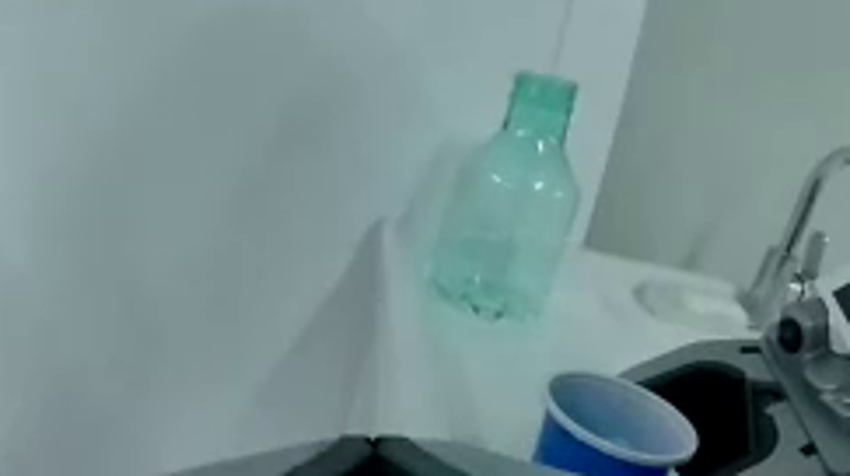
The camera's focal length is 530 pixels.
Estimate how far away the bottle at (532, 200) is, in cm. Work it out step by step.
Actual size ≈ 12.3 cm
Endpoints: (458, 178), (575, 214)
Apparent size = √((575 − 458)² + (214 − 178)²) = 122 px
Distance = focal length × actual size ÷ apparent size = 530 × 12.3 ÷ 122 = 53.4 cm
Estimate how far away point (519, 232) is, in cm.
49.6
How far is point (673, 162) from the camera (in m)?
0.76
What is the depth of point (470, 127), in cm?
63.1
